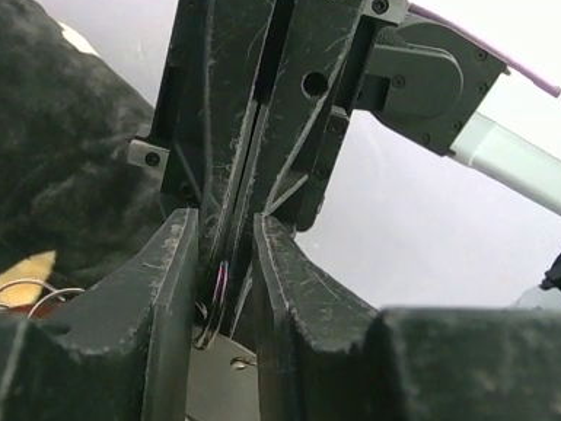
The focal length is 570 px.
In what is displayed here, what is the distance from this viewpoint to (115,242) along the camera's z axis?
406mm

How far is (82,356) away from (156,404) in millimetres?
38

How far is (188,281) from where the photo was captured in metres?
0.128

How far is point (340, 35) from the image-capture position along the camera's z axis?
0.584ft

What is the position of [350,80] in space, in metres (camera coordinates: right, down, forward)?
(0.026, -0.049, 0.216)

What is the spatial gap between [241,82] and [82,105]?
0.957 ft

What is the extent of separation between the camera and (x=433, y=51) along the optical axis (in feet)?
0.891

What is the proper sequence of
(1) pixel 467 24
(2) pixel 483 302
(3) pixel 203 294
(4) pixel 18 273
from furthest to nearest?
(2) pixel 483 302, (1) pixel 467 24, (4) pixel 18 273, (3) pixel 203 294

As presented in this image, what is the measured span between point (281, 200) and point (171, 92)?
0.066 metres

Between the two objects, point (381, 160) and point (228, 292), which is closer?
point (228, 292)

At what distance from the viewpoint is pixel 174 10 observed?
65.0 cm

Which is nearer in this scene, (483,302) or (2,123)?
(2,123)

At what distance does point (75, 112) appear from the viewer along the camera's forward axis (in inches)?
16.39

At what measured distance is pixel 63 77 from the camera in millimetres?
425

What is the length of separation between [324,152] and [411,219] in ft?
1.731

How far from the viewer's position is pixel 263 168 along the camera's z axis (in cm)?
16.7

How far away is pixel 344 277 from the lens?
742 millimetres

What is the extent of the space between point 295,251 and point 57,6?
2.134 feet

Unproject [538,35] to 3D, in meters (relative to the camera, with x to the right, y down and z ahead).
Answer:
(0.284, -0.194, 0.638)

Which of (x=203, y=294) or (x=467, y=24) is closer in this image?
(x=203, y=294)

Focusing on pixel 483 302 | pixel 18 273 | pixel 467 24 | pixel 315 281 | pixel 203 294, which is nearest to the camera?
pixel 315 281

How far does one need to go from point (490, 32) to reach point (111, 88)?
42.4 cm

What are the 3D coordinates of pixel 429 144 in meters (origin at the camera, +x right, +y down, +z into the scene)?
(0.077, -0.035, 0.305)
